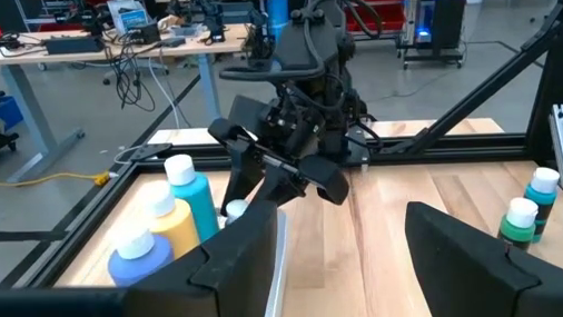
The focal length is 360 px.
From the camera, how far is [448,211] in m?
0.52

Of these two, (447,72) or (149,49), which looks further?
(447,72)

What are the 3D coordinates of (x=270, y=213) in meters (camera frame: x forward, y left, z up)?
(0.096, 0.003, -0.014)

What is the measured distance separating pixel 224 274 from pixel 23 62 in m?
2.33

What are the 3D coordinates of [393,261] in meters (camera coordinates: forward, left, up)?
(0.448, -0.143, -0.132)

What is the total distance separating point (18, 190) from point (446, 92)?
10.725 ft

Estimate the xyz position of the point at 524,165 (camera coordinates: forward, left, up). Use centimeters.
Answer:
(60.2, -43.2, -1.2)

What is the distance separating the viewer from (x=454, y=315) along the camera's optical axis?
0.08 m

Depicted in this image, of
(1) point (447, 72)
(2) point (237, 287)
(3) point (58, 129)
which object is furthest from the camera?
(1) point (447, 72)

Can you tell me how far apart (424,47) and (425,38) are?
0.313ft

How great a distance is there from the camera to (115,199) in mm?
617

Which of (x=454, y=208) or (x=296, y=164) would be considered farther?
(x=454, y=208)

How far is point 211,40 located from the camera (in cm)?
195.9

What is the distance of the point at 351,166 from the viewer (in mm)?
638

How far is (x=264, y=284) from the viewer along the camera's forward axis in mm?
90

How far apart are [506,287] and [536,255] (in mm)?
483

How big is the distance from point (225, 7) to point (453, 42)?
2.74m

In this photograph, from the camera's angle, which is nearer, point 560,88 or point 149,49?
point 560,88

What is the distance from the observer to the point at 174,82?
3835mm

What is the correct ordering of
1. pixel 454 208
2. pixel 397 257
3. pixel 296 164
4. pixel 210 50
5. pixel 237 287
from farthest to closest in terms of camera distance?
1. pixel 210 50
2. pixel 454 208
3. pixel 397 257
4. pixel 296 164
5. pixel 237 287

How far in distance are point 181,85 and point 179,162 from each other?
357.1cm

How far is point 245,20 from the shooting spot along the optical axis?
6.863ft

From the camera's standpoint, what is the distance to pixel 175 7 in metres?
2.10
